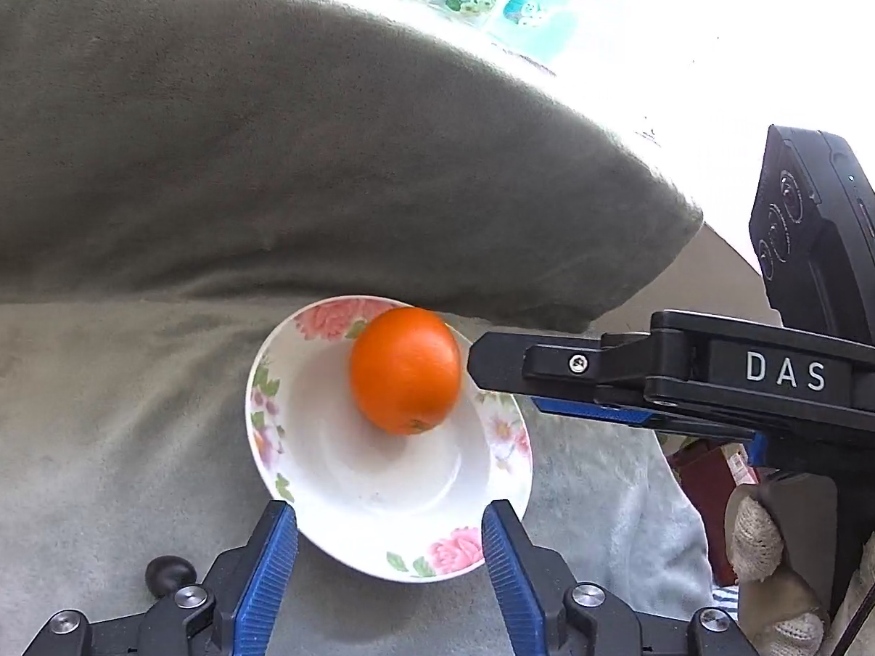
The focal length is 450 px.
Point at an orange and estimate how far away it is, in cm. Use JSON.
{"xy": [404, 360], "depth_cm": 23.6}
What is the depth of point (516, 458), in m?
0.275
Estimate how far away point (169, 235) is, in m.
0.245
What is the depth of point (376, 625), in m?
0.210
